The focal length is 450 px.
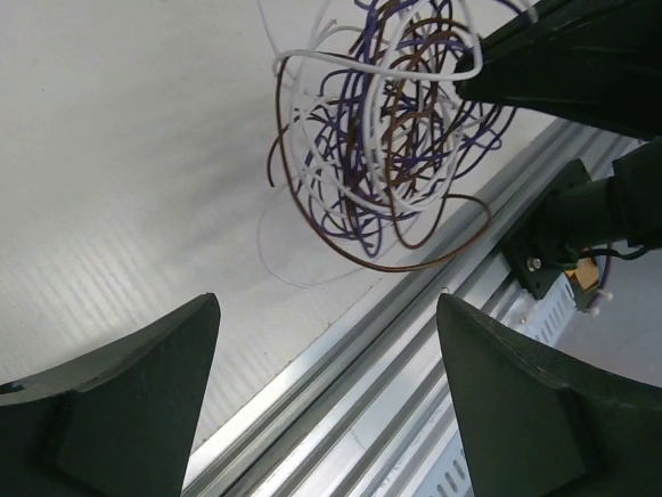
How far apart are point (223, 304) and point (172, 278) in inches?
1.29

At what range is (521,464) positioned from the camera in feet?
0.276

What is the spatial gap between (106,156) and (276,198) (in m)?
0.101

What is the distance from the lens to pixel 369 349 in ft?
1.006

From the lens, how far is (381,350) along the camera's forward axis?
1.024ft

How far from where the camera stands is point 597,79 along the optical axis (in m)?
0.152

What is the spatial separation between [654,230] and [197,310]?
38.6 centimetres

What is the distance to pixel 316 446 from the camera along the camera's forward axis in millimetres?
270

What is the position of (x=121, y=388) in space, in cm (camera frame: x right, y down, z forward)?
(-4.0, 2.6, 8.2)

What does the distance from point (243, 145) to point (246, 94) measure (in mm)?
37

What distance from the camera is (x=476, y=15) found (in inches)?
18.52

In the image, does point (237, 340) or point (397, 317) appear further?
point (397, 317)

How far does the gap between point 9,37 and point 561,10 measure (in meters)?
0.250

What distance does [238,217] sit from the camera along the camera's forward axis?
269mm

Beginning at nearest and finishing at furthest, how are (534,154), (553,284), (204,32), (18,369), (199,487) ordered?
(18,369), (199,487), (204,32), (553,284), (534,154)

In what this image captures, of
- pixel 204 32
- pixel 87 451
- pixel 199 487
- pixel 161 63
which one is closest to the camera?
pixel 87 451

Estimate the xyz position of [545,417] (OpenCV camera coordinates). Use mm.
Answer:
(36, 29, 75)

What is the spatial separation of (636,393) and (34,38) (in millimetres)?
286

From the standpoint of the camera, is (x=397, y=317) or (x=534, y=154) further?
(x=534, y=154)

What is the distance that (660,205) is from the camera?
1.174 feet

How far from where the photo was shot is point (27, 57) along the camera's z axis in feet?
0.724

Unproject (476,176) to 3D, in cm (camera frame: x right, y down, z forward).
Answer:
(13.3, -6.7, 41.4)

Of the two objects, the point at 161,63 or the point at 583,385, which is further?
the point at 161,63
